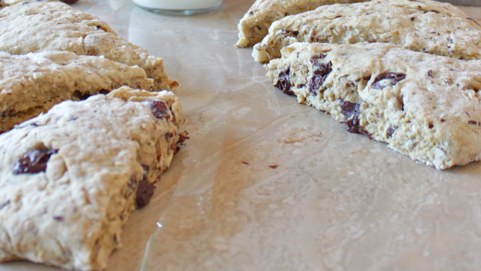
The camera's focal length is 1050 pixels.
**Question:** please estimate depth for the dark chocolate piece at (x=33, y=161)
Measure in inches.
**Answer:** Its depth is about 15.8 in.

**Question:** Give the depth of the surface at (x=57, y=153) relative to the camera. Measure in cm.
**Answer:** Maybe 40.3 cm.

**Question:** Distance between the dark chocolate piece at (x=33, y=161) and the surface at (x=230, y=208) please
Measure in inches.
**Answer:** Just about 3.1 in.

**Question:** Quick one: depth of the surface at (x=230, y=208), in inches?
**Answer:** Looks like 16.4 in.

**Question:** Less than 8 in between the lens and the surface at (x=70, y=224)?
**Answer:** No

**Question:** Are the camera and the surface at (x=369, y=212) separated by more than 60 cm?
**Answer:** No

